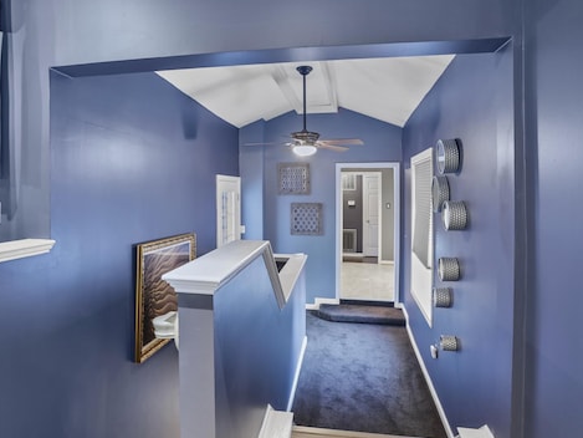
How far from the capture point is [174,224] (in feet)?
11.4

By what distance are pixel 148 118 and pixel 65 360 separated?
75.6 inches

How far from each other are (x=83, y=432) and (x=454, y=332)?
249 centimetres

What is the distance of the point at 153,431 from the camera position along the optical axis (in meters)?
2.86

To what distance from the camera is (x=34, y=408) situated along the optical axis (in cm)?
179

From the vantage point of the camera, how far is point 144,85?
292cm

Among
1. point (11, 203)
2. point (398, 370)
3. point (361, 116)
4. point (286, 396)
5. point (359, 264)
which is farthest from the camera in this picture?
point (359, 264)

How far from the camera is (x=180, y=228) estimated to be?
3.61 metres

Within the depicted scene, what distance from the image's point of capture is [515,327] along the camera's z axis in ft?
5.46

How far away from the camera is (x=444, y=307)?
9.27ft

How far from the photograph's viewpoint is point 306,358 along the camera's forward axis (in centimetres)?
437

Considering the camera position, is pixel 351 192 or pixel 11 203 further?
pixel 351 192

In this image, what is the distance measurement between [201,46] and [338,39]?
0.64 metres

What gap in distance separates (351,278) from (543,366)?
19.6ft

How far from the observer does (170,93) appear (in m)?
3.38

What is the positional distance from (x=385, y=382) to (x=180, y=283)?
3.28 meters

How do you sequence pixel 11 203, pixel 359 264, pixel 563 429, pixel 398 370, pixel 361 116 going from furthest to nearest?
pixel 359 264, pixel 361 116, pixel 398 370, pixel 11 203, pixel 563 429

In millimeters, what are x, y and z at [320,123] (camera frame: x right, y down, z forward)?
(445, -1540, 5928)

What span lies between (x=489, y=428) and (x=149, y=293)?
2.43 metres

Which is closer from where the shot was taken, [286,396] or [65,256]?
[65,256]

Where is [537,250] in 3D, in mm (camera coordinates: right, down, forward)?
(1001, 129, 1559)

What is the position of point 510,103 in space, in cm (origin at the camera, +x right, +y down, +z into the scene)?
(94, -50, 164)
